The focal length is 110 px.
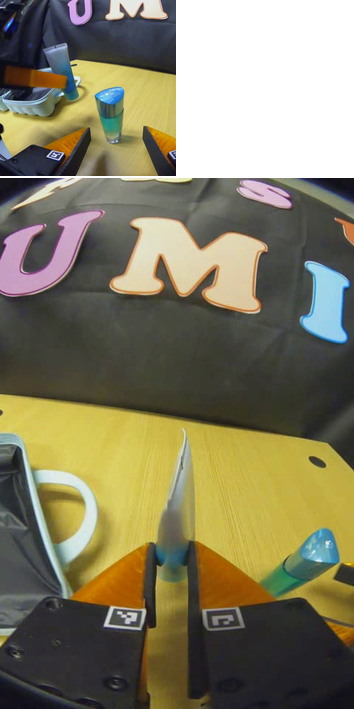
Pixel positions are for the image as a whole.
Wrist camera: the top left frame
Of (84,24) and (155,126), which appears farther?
(84,24)

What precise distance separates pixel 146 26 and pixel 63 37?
0.74 m

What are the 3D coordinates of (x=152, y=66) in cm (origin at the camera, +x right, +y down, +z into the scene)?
(36.8, -13.9, 51.1)

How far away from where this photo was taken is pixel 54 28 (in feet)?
2.93

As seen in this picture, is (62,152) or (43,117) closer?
(62,152)

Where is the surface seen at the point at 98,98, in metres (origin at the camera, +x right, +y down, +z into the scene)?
(0.014, 0.017, 0.144)

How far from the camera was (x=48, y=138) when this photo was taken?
242mm

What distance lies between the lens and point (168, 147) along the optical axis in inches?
2.57

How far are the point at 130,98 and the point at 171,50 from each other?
1.269 ft

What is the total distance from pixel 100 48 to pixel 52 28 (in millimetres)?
652

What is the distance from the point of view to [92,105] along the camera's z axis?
1.118ft

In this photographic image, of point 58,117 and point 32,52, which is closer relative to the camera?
point 58,117

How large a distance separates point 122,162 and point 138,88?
319mm

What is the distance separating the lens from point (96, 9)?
531 millimetres

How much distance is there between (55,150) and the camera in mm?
91

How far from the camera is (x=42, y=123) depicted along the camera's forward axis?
299 mm

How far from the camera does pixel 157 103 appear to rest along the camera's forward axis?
0.28 metres
